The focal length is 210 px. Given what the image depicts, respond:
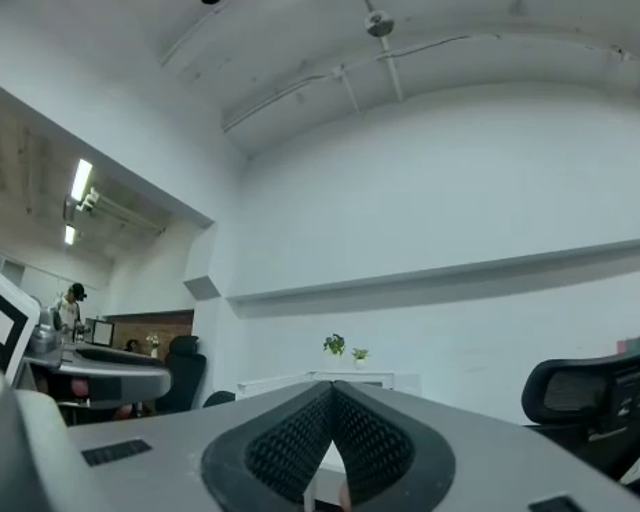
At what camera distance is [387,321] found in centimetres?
109.9

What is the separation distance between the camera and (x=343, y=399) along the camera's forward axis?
0.280ft

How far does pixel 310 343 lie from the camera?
4.153ft

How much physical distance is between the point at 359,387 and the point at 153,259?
3.900 meters

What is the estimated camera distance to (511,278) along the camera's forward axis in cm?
85.6

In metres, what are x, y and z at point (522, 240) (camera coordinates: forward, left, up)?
(0.774, -0.997, 0.108)

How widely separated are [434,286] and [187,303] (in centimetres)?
221.7

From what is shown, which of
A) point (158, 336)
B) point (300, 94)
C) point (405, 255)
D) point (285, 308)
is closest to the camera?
point (405, 255)

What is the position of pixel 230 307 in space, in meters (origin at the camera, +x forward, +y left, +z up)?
(1.611, 0.740, -0.412)

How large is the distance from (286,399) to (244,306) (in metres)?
1.741

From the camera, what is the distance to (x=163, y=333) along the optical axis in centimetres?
217.1

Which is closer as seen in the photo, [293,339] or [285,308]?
[293,339]

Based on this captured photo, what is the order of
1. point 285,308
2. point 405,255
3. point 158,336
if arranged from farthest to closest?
1. point 158,336
2. point 285,308
3. point 405,255

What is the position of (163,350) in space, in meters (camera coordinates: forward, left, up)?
(2.057, 1.937, -1.090)

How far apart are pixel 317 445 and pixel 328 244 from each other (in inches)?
48.85

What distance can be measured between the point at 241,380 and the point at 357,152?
1991 mm

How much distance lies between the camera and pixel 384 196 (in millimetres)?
1253

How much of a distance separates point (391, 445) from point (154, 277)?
357.1cm

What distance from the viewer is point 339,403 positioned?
3.43 inches

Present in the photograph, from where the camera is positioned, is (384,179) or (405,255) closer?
(405,255)

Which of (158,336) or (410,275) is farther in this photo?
(158,336)

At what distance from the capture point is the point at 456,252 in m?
0.919

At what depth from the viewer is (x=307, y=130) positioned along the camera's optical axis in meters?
2.002
